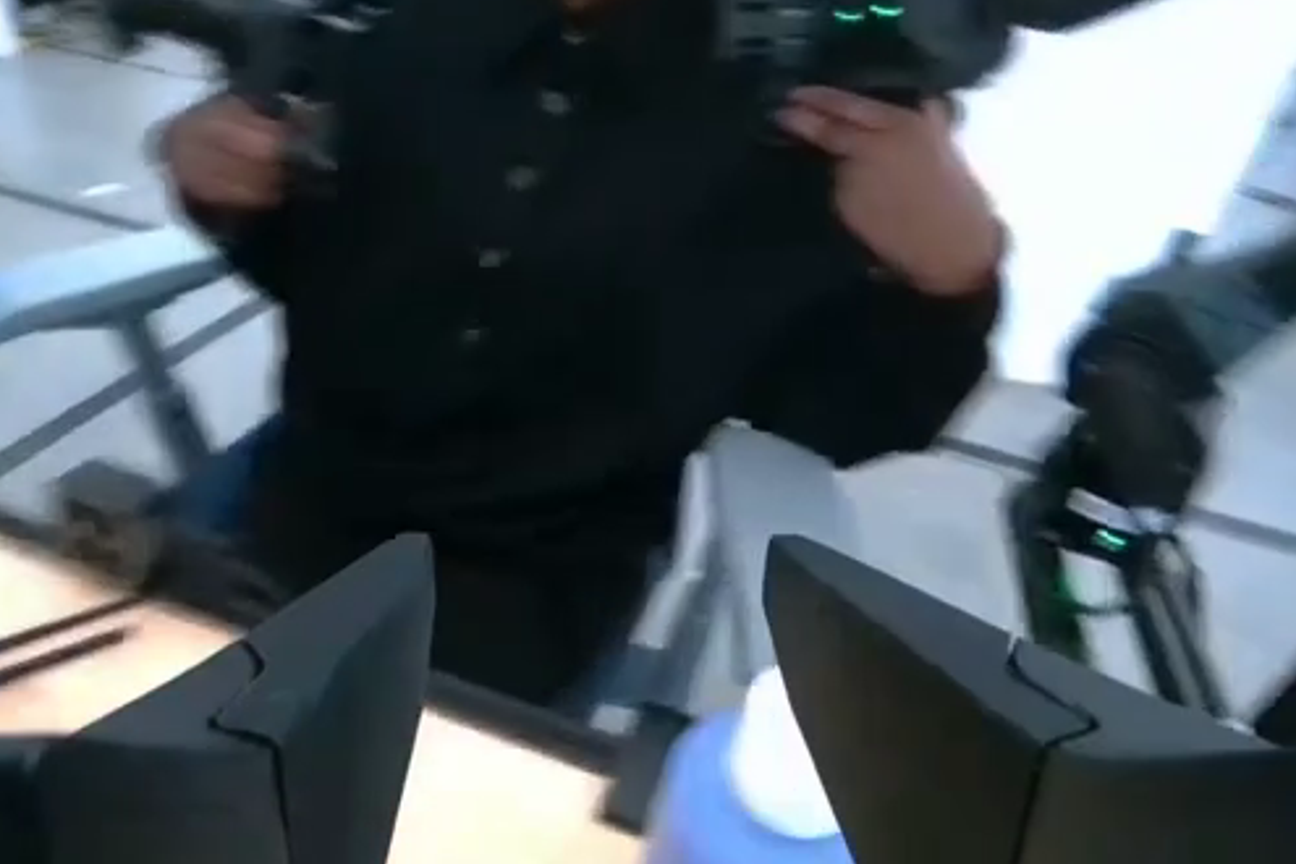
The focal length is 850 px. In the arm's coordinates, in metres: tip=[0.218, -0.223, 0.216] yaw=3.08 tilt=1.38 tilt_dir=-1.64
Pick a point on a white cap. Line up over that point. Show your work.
White cap: pixel (773, 776)
Where the gripper would land: below the image
Offset right in the image: about 0.043 m
Offset up in the image: about 0.026 m
Image right, in the arm's axes = (cos(yaw), sin(yaw)) = (cos(3.08), sin(3.08)) = (-0.998, 0.062)
Image up, in the arm's axes = (-sin(yaw), cos(yaw)) = (-0.062, -0.998)
Move = offset right * image right + offset up * image up = 0.043 * (-0.998, 0.062) + 0.026 * (-0.062, -0.998) = (-0.045, -0.023) m
New position = tip + move = (0.218, -0.223) + (-0.045, -0.023) = (0.173, -0.246) m
Distance to move = sqrt((-0.045)^2 + (-0.023)^2) = 0.051 m
Already lined up (within 0.02 m)? 0.051 >= 0.02, so no
